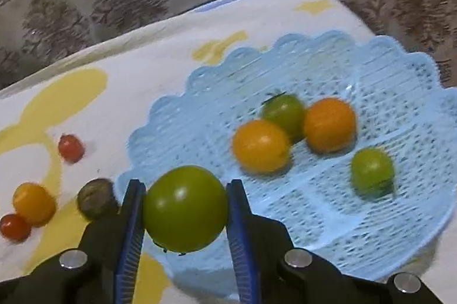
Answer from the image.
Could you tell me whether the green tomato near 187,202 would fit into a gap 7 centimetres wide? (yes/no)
Yes
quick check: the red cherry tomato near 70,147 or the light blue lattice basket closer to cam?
light blue lattice basket
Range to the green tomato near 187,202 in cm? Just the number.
10.9
